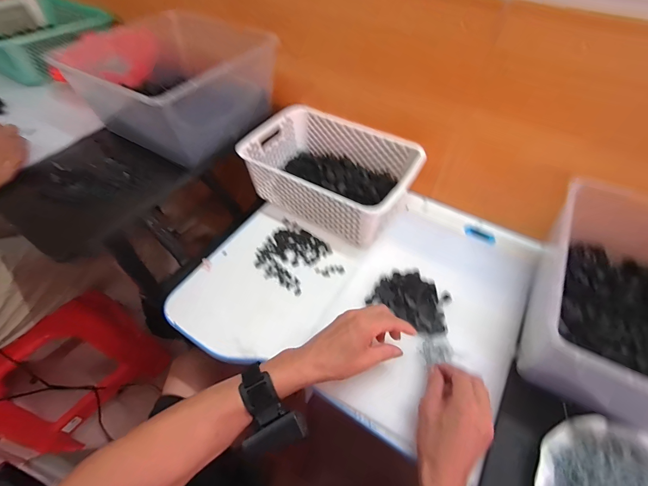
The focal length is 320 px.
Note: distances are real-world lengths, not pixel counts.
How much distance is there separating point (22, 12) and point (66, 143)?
67.5 centimetres

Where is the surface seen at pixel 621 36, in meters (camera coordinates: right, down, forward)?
(0.384, -0.267, 0.415)

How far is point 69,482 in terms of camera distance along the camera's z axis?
0.920ft

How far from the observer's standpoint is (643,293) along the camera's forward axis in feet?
1.637

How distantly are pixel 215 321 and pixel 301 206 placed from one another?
0.259 meters

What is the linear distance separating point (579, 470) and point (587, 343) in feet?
0.573

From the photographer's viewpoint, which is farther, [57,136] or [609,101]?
[57,136]

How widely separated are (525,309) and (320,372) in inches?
13.10

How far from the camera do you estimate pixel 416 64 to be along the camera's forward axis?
22.55 inches

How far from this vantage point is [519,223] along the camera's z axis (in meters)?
0.562

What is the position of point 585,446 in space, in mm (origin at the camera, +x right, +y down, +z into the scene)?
(295, 230, 362)

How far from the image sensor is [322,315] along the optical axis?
515 millimetres

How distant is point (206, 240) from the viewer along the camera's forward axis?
741mm

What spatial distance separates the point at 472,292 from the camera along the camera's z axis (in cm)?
52.9

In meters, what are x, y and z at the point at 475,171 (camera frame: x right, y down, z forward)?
(0.281, -0.133, 0.595)

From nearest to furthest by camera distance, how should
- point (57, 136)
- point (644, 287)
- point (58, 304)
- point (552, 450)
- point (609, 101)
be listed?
point (552, 450), point (609, 101), point (644, 287), point (57, 136), point (58, 304)

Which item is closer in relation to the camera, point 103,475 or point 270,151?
point 103,475

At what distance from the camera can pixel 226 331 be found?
50.0 centimetres

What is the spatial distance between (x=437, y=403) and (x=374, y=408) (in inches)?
3.44

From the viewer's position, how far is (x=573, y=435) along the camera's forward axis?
37.4cm

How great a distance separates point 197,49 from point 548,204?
2.530 feet

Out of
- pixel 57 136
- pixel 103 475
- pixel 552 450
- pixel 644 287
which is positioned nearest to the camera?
pixel 103 475

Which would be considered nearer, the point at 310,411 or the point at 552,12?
the point at 552,12
